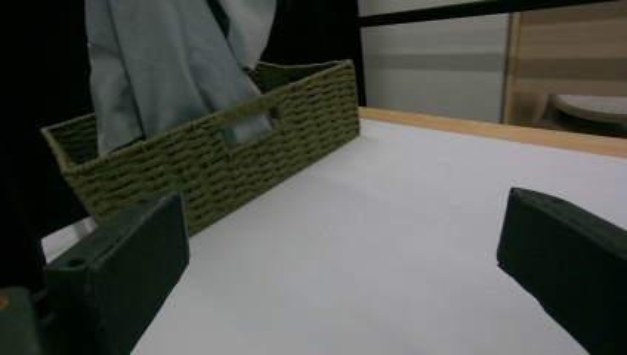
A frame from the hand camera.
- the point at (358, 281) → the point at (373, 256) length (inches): 1.2
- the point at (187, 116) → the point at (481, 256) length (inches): 12.6
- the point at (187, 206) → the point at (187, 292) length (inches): 3.9
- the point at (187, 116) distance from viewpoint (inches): 13.8
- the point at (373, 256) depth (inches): 11.3
